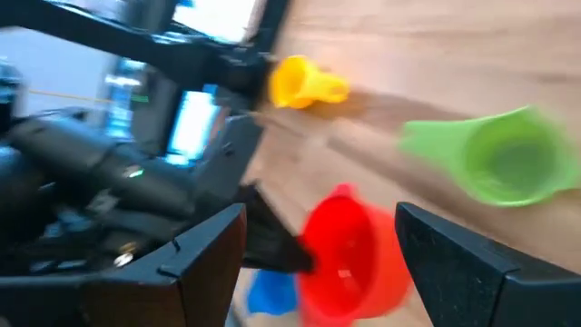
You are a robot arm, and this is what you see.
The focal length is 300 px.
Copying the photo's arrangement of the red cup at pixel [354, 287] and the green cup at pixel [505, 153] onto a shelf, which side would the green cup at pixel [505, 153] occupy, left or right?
Right
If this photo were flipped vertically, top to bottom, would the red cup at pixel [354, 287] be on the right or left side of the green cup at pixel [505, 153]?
Left
